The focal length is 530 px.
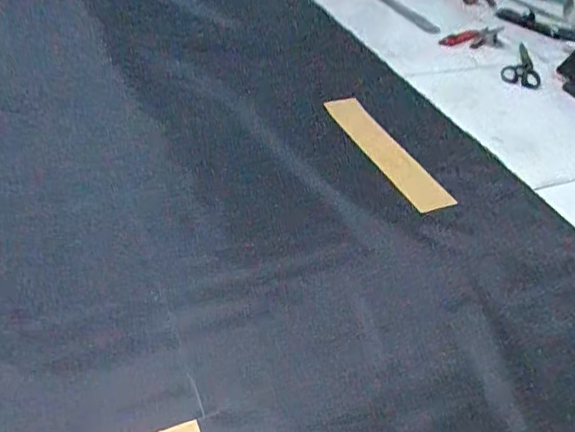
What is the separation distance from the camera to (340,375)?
60.2cm

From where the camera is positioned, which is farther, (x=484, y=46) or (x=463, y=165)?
(x=484, y=46)

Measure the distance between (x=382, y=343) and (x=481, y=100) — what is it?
602 mm

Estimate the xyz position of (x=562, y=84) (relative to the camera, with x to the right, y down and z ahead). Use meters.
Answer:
(0.567, -0.271, 1.109)

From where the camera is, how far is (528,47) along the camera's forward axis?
1.215 meters

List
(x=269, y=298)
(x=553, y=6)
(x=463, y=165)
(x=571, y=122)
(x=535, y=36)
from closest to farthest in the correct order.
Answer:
1. (x=269, y=298)
2. (x=463, y=165)
3. (x=571, y=122)
4. (x=535, y=36)
5. (x=553, y=6)

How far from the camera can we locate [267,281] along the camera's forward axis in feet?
1.908

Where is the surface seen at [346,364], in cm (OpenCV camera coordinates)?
(6.7, 16.9, 60.5)

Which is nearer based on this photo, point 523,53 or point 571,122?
point 571,122

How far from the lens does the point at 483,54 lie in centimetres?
118.3

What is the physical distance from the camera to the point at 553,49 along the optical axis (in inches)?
47.76

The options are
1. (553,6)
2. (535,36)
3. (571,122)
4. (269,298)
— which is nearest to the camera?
(269,298)

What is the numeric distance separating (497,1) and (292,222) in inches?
45.23

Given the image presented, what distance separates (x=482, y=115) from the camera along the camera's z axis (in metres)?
0.974

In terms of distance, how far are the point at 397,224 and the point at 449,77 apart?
19.39 inches

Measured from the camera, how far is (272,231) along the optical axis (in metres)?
0.571

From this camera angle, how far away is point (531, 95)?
1075mm

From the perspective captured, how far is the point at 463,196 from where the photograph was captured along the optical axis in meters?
0.768

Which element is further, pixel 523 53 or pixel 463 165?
pixel 523 53

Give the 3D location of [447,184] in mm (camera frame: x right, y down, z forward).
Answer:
(230, -46, 767)

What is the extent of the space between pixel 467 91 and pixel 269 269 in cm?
64.6

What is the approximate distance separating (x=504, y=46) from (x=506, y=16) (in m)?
0.215

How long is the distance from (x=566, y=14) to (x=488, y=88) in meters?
0.536
